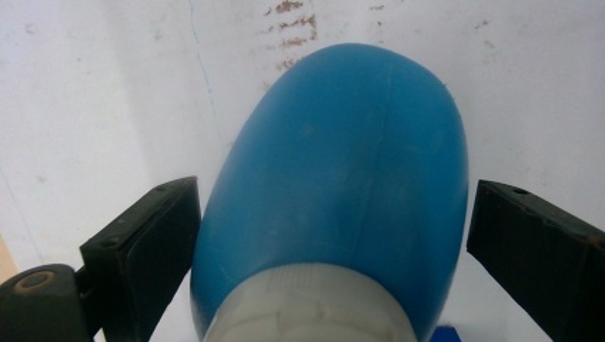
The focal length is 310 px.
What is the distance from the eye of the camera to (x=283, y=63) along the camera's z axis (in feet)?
0.687

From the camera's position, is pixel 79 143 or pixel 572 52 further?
pixel 79 143

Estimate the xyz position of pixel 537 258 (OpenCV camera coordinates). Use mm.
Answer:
(55, 21, 73)

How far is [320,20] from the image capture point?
201 millimetres

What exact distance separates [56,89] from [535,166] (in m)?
0.349

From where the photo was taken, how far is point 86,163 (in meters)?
0.233

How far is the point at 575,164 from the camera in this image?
0.222 meters

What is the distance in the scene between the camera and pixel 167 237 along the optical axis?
0.251 feet

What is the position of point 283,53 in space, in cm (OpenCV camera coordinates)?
(-1.3, -7.9, 20.8)

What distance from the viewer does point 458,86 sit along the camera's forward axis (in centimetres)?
21.0

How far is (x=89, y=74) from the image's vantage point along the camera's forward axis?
0.215m

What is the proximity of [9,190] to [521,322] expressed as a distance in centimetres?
43.2

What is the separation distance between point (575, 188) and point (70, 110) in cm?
37.4

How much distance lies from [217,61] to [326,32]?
0.248 ft

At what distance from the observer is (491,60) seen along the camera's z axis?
20.5 centimetres

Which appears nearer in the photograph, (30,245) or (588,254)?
(588,254)

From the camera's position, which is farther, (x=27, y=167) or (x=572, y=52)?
(x=27, y=167)

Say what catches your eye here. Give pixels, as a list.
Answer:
- bottle (343,185)
